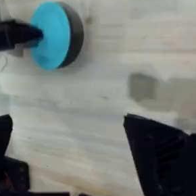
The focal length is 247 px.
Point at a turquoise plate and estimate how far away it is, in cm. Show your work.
Pixel: (48, 34)
Opposite edges: (51, 69), (60, 2)
Size in the image = √((60 - 51)² + (69 - 2)²) = 68 px
True size ≈ 10.9 cm
Depth = focal length × true size / size in the image = 247 × 10.9 / 68 = 39.6 cm
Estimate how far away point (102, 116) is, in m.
0.425
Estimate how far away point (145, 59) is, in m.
0.367
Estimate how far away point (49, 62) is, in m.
0.431
